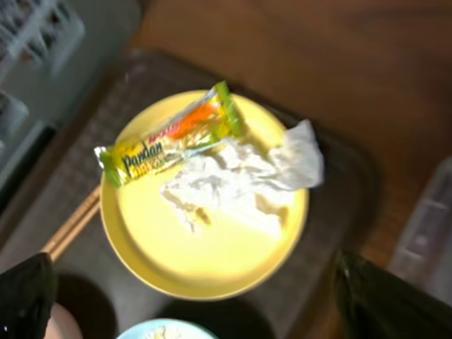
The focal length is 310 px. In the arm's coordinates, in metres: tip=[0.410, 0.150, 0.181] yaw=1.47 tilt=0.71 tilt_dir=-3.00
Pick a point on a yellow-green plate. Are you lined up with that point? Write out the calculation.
Yellow-green plate: at (214, 253)
Going straight down, the gripper lands at: (231, 259)
Offset right in the picture ~ -0.016 m
Offset up in the picture ~ 0.004 m
Picture right, in the arm's axes = (cos(yaw), sin(yaw)) = (cos(1.47), sin(1.47)) = (0.101, 0.995)
Picture up, in the arm's axes = (-sin(yaw), cos(yaw)) = (-0.995, 0.101)
Move = offset right * picture right + offset up * picture up = -0.016 * (0.101, 0.995) + 0.004 * (-0.995, 0.101) = (-0.006, -0.016) m
Goal = tip + move = (0.410, 0.150) + (-0.006, -0.016) = (0.404, 0.134) m
Length of the move = sqrt((-0.006)**2 + (-0.016)**2) = 0.017 m
Lined up (within 0.02 m)? 0.017 < 0.02, so yes
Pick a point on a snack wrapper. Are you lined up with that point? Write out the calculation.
Snack wrapper: at (169, 138)
Going straight down, the gripper lands at: (231, 259)
Offset right in the picture ~ -0.053 m
Offset up in the picture ~ 0.108 m
Picture right, in the arm's axes = (cos(yaw), sin(yaw)) = (cos(1.47), sin(1.47)) = (0.101, 0.995)
Picture up, in the arm's axes = (-sin(yaw), cos(yaw)) = (-0.995, 0.101)
Move = offset right * picture right + offset up * picture up = -0.053 * (0.101, 0.995) + 0.108 * (-0.995, 0.101) = (-0.113, -0.042) m
Goal = tip + move = (0.410, 0.150) + (-0.113, -0.042) = (0.297, 0.108) m
Length of the move = sqrt((-0.113)**2 + (-0.042)**2) = 0.121 m
Lined up (within 0.02 m)? 0.121 >= 0.02, so no
